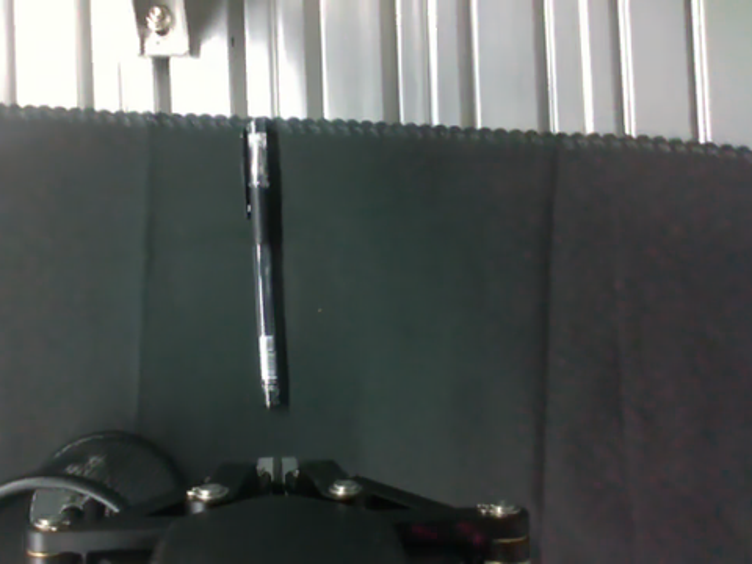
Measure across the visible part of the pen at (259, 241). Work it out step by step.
Real size: about 14.7 cm
Opposite edges: (254, 121), (268, 407)
Size in the image = sqrt((268 - 254)^2 + (407 - 121)^2) = 286 px
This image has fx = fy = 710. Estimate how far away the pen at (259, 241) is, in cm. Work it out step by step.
Depth = focal length * real size / size in the image = 710 * 14.7 / 286 = 36.5 cm
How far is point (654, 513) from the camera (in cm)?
35.9
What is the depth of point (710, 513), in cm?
35.9
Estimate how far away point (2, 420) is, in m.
0.362
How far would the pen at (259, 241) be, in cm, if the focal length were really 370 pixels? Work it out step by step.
Depth = focal length * real size / size in the image = 370 * 14.7 / 286 = 19.0 cm
